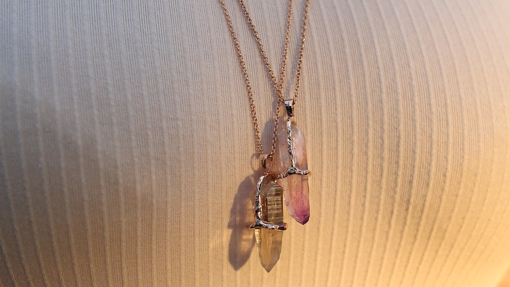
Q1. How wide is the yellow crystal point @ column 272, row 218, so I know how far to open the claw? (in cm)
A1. 1.1

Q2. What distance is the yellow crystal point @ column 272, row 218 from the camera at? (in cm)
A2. 39.0

